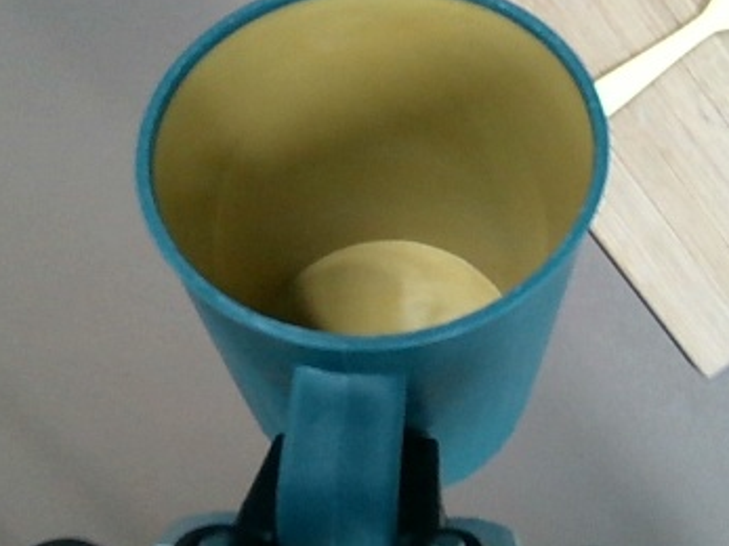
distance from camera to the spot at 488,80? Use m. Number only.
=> 0.163
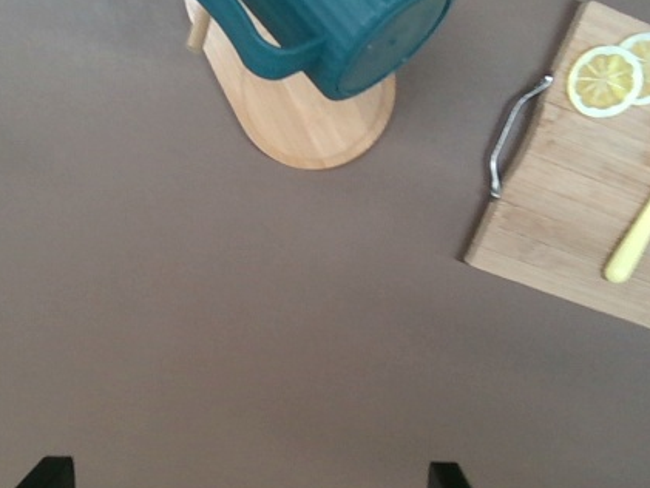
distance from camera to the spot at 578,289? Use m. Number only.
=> 0.567
